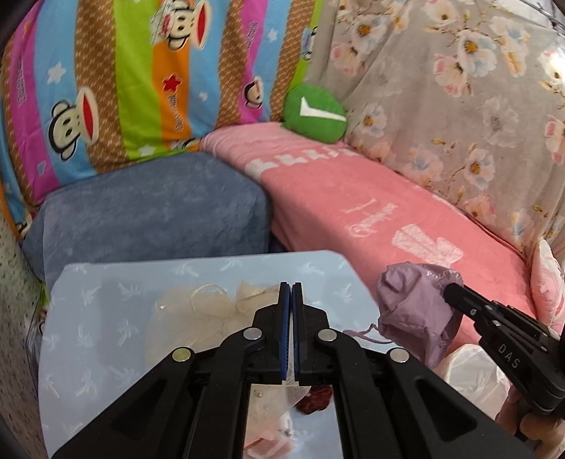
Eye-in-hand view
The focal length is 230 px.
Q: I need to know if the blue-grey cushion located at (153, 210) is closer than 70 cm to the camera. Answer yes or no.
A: yes
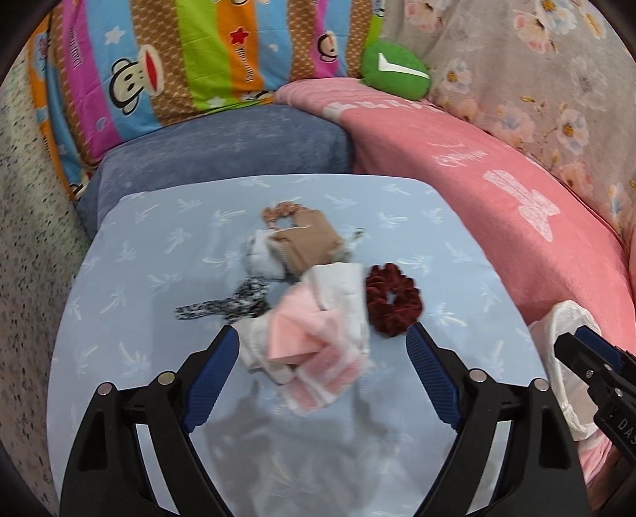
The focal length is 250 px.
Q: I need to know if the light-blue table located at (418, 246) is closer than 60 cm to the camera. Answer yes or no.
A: yes
